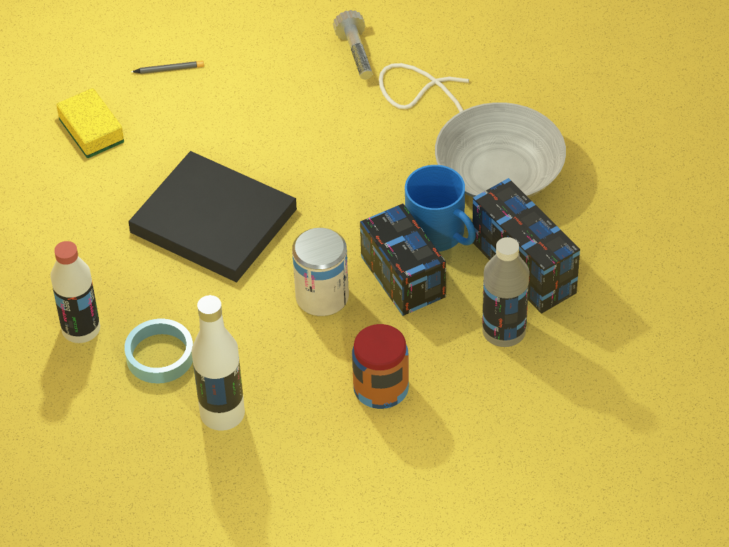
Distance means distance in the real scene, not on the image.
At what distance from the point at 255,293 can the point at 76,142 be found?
0.397 m

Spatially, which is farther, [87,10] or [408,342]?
[87,10]

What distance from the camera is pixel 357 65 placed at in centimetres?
337.6

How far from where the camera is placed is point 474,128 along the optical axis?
3.290 m

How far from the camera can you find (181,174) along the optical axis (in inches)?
127.69

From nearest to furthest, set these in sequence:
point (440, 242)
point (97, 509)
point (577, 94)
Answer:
point (97, 509), point (440, 242), point (577, 94)

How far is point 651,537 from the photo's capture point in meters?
2.866

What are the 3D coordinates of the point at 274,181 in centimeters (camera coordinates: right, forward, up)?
(-13.1, 326.5, 13.3)

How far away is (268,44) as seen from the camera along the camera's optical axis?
3.443m

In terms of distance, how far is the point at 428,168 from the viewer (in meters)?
3.158

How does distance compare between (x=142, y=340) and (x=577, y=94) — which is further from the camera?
(x=577, y=94)

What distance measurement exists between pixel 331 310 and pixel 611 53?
2.147ft

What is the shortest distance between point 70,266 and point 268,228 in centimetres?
32.4

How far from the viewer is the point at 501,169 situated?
3264 mm

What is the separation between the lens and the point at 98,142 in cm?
328.9

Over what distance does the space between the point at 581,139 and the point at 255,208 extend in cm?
49.7

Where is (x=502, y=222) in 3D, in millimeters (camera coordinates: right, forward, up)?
(189, 3078, 70)
